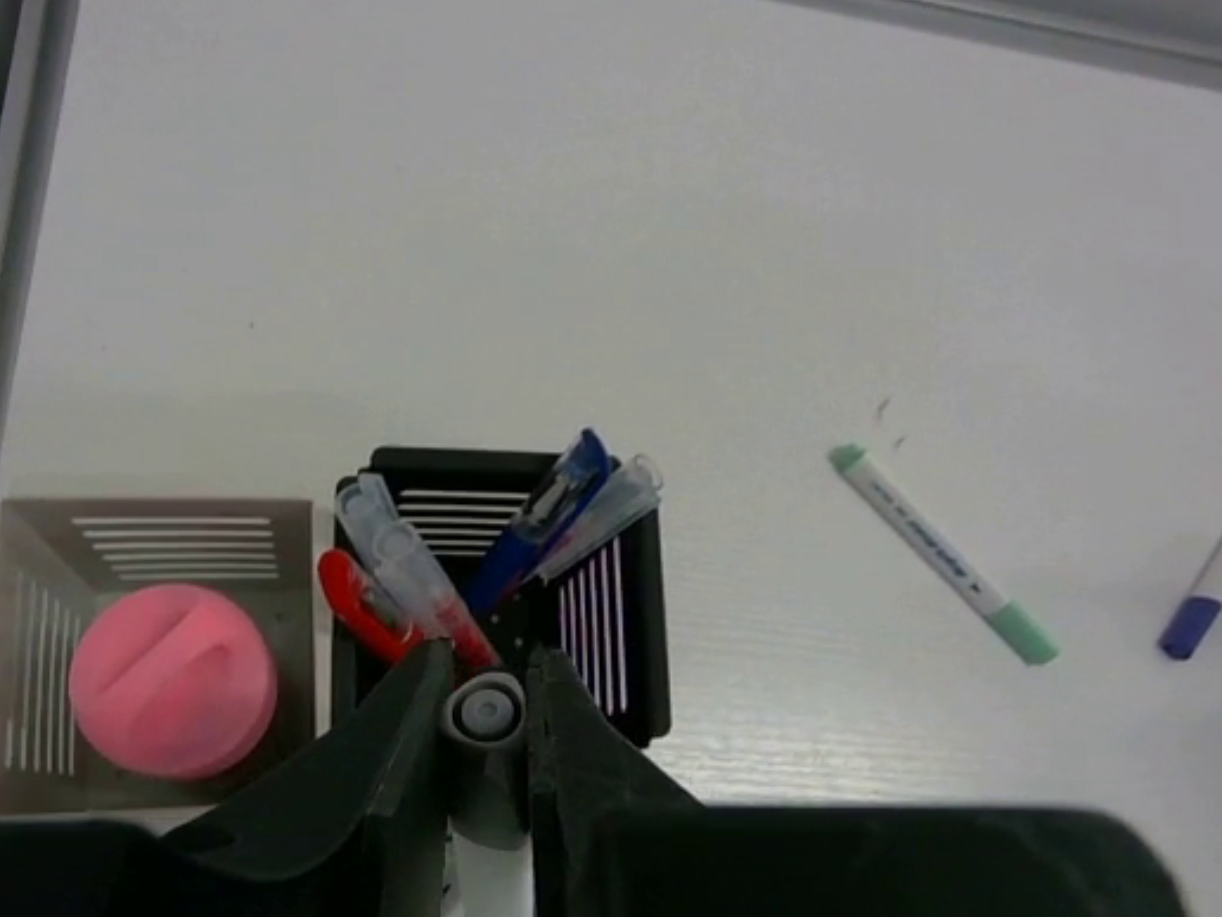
Q: What's the pink round-capped stick's width in centimeters? Roughly is fine. Leave out the unit.
A: 4
Q: which is deeper the pink round-capped stick or the grey cap
A: pink round-capped stick
